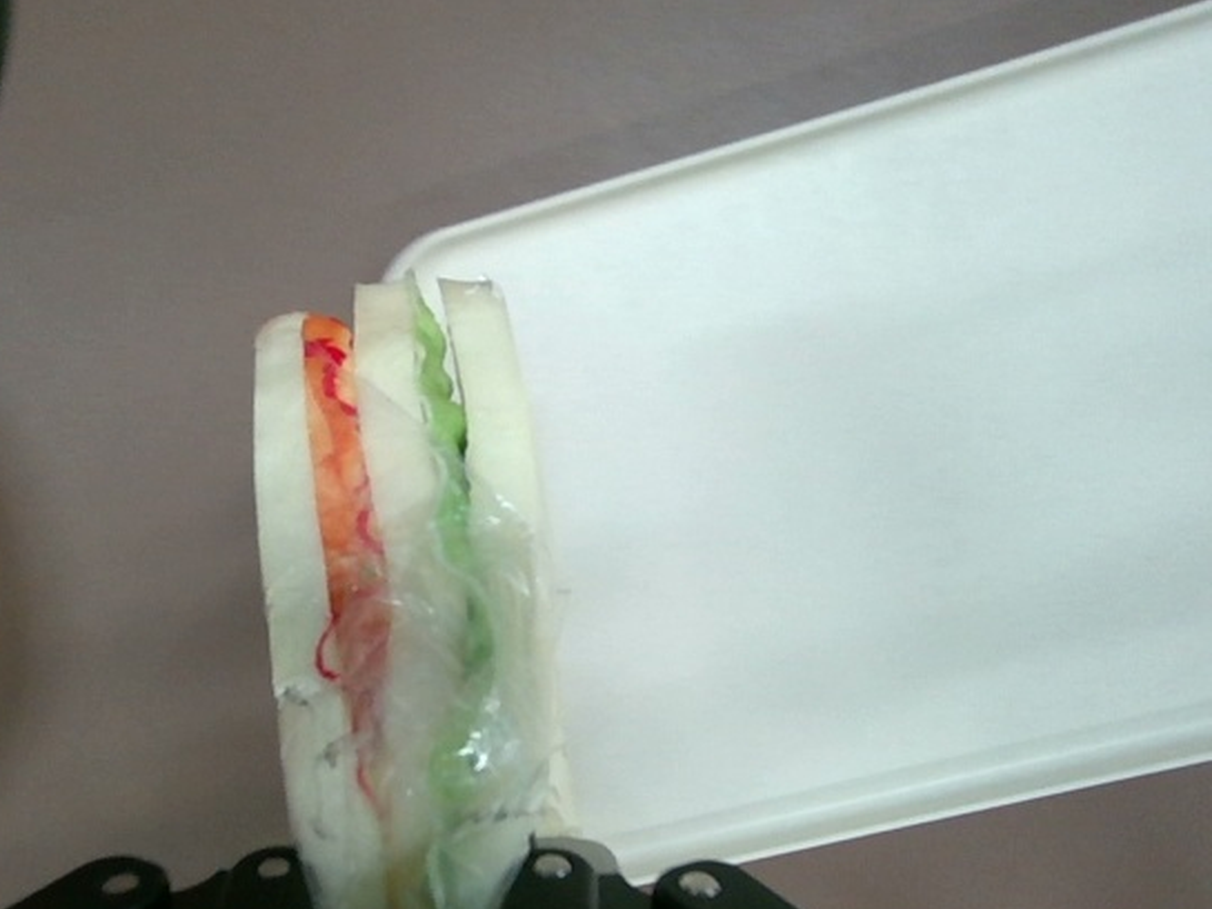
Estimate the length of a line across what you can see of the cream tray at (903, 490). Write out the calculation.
Real size ≈ 27.2 cm
Edge pixels: (797, 128), (999, 803)
Apparent size = √((999 − 797)² + (803 − 128)²) = 705 px
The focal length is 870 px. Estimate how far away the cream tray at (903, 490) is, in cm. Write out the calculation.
Depth = focal length × real size / apparent size = 870 × 27.2 / 705 = 33.6 cm
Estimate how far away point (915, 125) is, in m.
0.30
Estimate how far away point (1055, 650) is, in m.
0.33
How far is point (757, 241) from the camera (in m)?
0.31
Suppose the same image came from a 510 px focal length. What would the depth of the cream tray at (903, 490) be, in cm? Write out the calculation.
Depth = focal length × real size / apparent size = 510 × 27.2 / 705 = 19.7 cm
